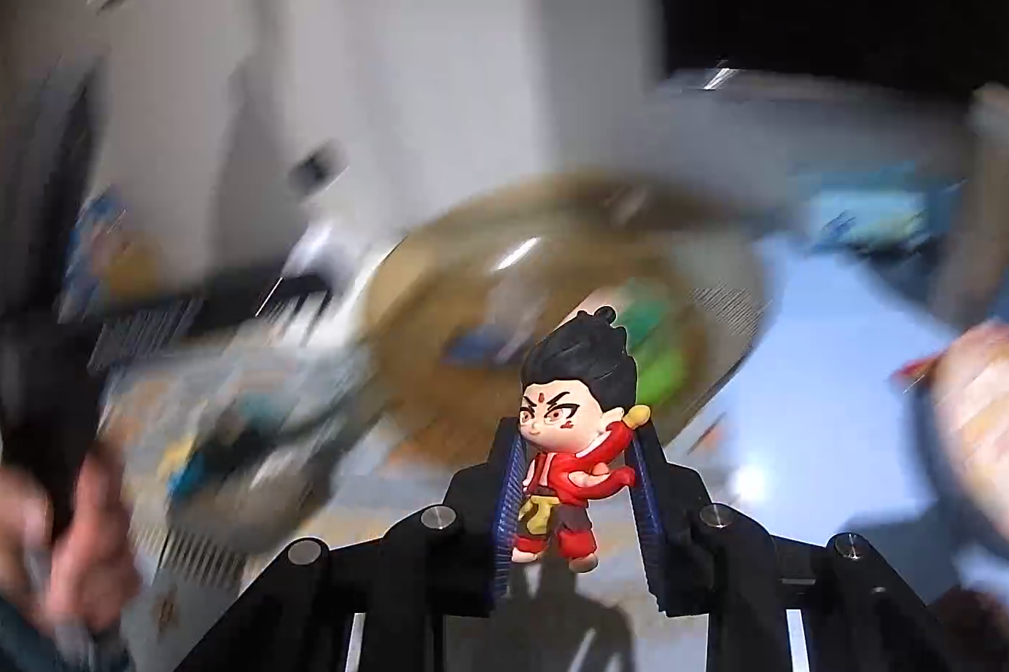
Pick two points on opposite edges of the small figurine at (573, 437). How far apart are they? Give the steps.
Real span ≈ 2.9 cm
Endpoints: (522, 435), (629, 440)
Span in the image = √((629 − 522)² + (440 − 435)²) = 107 px
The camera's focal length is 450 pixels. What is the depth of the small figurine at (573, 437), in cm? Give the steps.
Depth = focal length × real span / span in the image = 450 × 2.9 / 107 = 12.2 cm
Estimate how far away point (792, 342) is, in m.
0.30
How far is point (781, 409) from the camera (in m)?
0.26
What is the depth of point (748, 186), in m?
0.44
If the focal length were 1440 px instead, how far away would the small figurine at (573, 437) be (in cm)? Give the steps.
Depth = focal length × real span / span in the image = 1440 × 2.9 / 107 = 39.0 cm
